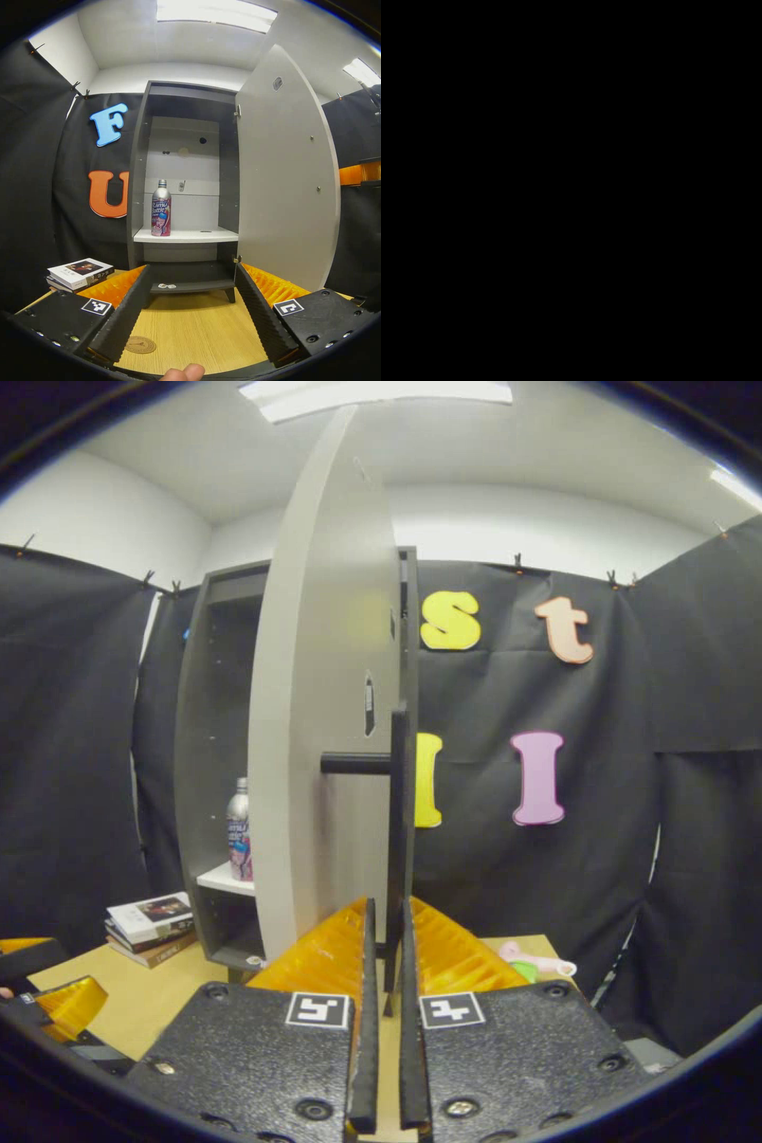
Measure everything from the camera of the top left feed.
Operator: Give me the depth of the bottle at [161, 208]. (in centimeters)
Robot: Around 51.0 centimeters.
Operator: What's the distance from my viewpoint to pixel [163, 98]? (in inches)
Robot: Around 21.4 inches.
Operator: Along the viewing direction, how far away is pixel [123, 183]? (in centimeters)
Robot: Around 90.2 centimeters.
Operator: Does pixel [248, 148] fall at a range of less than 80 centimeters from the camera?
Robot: Yes.
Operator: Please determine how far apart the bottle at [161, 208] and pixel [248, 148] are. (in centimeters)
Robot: Around 34.5 centimeters.
